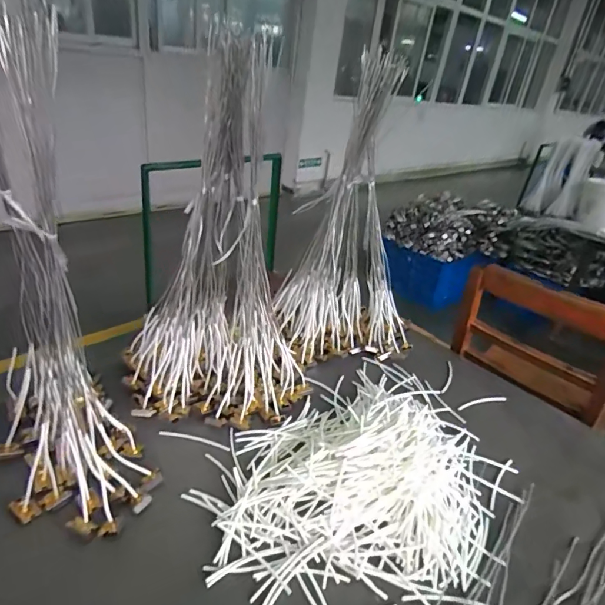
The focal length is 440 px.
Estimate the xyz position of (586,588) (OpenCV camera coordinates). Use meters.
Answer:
(0.383, 0.385, 0.586)

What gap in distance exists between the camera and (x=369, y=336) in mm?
1037

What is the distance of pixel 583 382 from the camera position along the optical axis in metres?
0.906

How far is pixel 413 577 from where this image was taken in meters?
0.576

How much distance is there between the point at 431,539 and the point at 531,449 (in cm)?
31.7

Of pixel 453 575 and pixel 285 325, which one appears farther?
pixel 285 325

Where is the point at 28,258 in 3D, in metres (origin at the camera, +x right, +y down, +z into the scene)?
(-0.389, -0.063, 0.618)

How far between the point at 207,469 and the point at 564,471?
620mm

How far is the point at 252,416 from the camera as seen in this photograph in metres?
0.785

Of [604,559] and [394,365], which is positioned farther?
[394,365]

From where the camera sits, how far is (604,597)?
578mm

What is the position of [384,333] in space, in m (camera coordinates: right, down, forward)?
(0.192, 0.073, 1.026)

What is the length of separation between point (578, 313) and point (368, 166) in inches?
20.26

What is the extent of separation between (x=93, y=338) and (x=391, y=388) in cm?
175.4

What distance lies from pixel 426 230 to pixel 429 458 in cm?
212.1

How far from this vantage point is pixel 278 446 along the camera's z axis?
73.6 centimetres

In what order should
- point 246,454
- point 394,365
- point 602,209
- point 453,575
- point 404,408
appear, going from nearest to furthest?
point 453,575, point 246,454, point 404,408, point 394,365, point 602,209

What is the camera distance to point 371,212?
0.919 metres

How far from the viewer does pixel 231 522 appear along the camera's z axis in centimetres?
60.4

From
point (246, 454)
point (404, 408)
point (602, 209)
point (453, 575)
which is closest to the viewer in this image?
point (453, 575)

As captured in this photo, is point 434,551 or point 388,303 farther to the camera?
point 388,303

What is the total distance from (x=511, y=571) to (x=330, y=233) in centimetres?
63.5

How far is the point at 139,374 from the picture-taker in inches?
32.14
